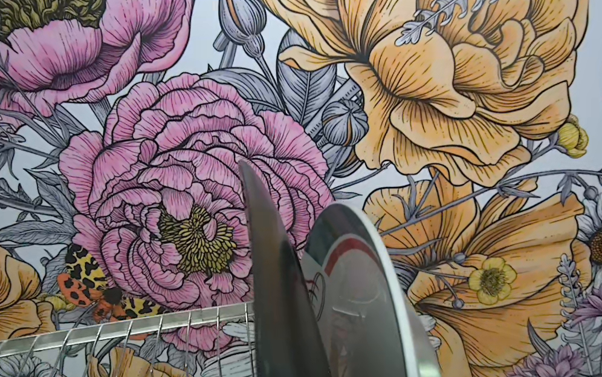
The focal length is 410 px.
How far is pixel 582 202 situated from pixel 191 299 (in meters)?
0.502

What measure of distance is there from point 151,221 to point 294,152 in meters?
0.200

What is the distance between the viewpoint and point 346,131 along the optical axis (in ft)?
1.494

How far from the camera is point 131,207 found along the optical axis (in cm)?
50.9

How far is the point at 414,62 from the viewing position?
42.4 centimetres

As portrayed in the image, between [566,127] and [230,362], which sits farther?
[230,362]

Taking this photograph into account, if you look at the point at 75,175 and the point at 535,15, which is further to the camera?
the point at 75,175

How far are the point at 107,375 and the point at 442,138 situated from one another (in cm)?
56.7

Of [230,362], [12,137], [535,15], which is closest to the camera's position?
[535,15]

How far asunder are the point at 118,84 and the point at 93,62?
3.2 centimetres

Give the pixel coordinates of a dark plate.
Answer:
[288, 342]

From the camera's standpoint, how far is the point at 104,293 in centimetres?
55.9

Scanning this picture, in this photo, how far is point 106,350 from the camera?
597 millimetres

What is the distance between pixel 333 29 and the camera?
419mm

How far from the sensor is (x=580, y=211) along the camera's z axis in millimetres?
466

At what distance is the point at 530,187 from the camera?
1.511 ft

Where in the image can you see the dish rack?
[99, 342]

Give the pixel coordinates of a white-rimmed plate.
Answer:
(375, 310)

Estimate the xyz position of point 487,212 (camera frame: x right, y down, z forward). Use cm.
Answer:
(22.4, 2.8, 47.6)

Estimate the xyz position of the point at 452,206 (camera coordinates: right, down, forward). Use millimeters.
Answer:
(181, 21, 476)
